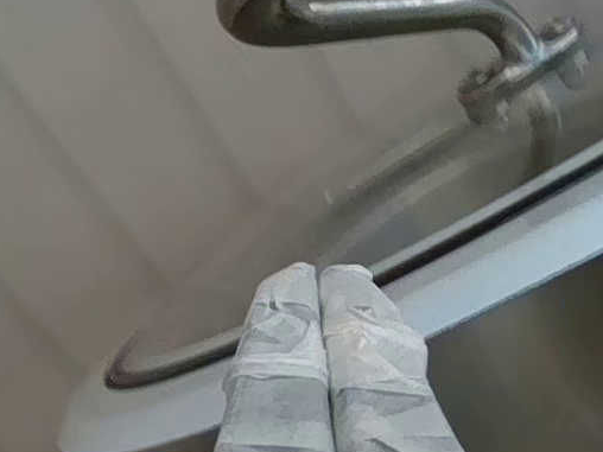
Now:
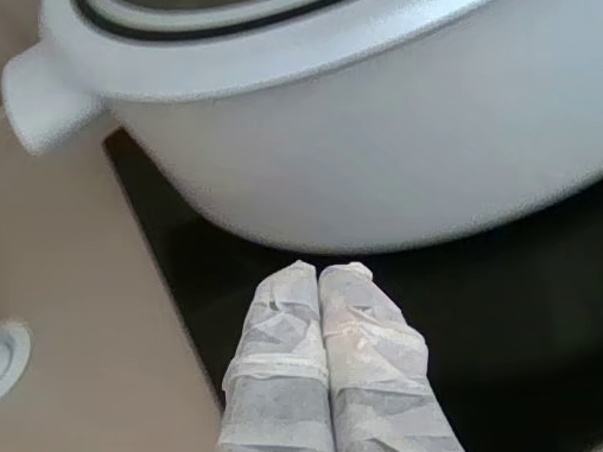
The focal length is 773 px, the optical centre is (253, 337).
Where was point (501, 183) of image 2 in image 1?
out of view
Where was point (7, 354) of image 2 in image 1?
out of view
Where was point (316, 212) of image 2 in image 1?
out of view
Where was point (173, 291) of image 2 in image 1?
out of view
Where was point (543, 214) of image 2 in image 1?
out of view
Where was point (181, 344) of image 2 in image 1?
out of view
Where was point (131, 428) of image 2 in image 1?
out of view
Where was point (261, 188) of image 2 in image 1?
out of view
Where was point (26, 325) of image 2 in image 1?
out of view
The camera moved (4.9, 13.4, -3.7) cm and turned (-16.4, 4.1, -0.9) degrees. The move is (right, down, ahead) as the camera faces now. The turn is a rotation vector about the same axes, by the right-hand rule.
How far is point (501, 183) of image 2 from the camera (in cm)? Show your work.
Same point in image 1: out of view, so can't triangulate
Estimated depth ≈ 29.0 cm
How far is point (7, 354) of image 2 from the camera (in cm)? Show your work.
Same point in image 1: out of view, so can't triangulate
Estimated depth ≈ 41.8 cm
